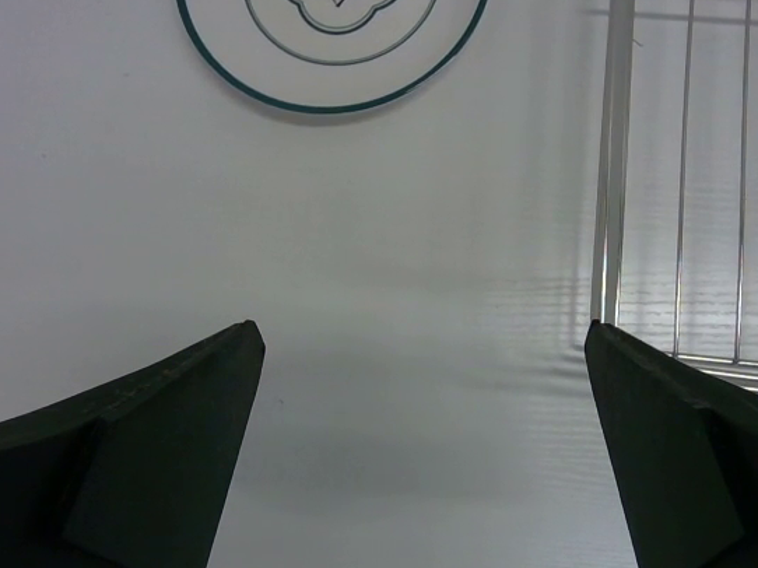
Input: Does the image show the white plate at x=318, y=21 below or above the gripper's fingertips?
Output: above
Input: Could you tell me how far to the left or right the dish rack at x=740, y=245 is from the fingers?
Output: 16.6 centimetres to the right
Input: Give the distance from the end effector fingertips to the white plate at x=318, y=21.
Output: approx. 24.1 centimetres
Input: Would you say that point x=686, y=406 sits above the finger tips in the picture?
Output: no
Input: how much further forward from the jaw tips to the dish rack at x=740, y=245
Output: approx. 11.4 centimetres
